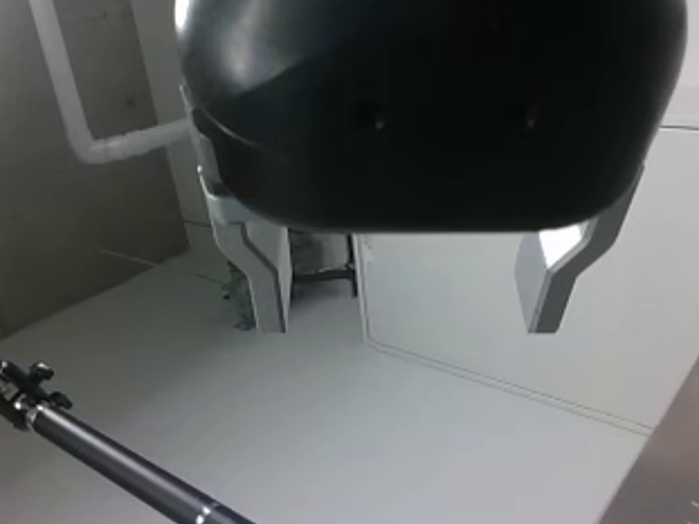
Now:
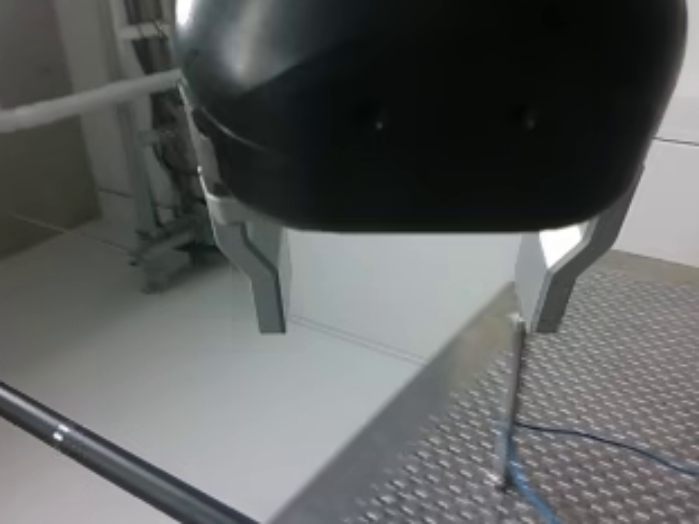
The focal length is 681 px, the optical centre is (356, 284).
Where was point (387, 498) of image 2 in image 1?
out of view
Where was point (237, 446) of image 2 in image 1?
[349, 494]
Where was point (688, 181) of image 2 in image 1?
out of view
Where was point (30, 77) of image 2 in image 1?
[118, 111]
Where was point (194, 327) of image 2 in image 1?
[291, 361]
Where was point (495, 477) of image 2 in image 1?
out of view
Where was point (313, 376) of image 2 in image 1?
[425, 414]
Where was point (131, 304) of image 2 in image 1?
[224, 338]
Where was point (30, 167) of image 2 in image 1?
[119, 201]
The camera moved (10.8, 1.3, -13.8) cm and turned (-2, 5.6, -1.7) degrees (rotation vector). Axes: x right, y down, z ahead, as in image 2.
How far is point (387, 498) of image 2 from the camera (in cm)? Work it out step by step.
Same point in image 1: out of view, so can't triangulate
Estimated depth ≈ 53.7 cm
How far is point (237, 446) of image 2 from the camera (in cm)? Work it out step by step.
Same point in image 1: (349, 494)
Lens distortion: small
Corrected for the turn = (349, 494) rotated by (2, -5.6, 1.7) degrees = (277, 468)
Shift in x = 277 − 237 = 40 px
Pixels from centre = 277 − 356 = -79 px
Depth = (focal length × move right − pixels from centre × move ahead) / shift = (681 × 10.8 − (-79) × (-13.8)) / 40 = (7354.8 − 1090.2) / 40 = 6264.6 / 40 = 156.6 cm
